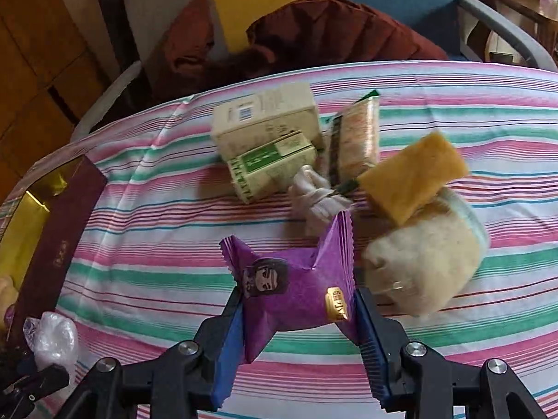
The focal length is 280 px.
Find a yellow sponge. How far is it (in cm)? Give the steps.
Pixel: (413, 174)
Endpoints: (395, 154), (432, 199)
Size in pixels = √((432 - 395)² + (199 - 154)²) = 58 px
True size ≈ 3.3 cm
Depth = focal length · true size / size in pixels = 280 · 3.3 / 58 = 15.9 cm
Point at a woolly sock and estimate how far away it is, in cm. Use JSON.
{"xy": [427, 266], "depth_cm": 13.3}
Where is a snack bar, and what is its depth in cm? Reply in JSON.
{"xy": [358, 137], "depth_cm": 21.5}
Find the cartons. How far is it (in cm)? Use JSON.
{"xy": [266, 128], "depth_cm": 23.4}
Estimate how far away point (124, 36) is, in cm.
81.4
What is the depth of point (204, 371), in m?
0.069
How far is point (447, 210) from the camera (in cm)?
14.8
